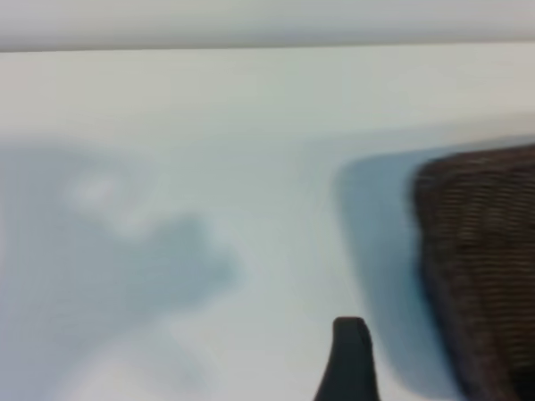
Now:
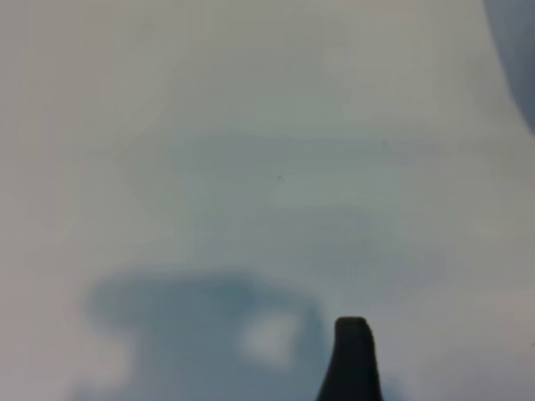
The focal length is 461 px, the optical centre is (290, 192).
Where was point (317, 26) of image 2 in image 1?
[133, 207]
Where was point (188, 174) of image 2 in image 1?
out of view
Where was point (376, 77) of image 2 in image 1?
[207, 277]
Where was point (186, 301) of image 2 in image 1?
out of view
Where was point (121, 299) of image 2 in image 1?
out of view
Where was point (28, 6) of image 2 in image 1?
out of view
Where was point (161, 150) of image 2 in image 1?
out of view
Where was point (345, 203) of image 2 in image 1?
out of view
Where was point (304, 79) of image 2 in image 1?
[121, 290]
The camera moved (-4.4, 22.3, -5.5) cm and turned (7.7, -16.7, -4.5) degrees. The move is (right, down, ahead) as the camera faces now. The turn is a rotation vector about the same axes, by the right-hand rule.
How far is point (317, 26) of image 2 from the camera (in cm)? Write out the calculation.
In image 1: (133, 207)
Lens distortion: small
Corrected for the turn = (133, 207) rotated by (-7.7, 16.7, 4.5) degrees = (269, 261)
Disparity in y = 261 - 26 = 235 px
Pixels from centre = 261 - 192 = 69 px
Depth = (focal length · move down - pixels from centre · move ahead) / disparity = (461 · 22.3 - 69 · (-5.5)) / 235 = (10280.3 - (-379.5)) / 235 = 10659.8 / 235 = 45.4 cm
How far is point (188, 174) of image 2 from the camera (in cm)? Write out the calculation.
In image 1: out of view, so can't triangulate
Depth ≈ 38.2 cm
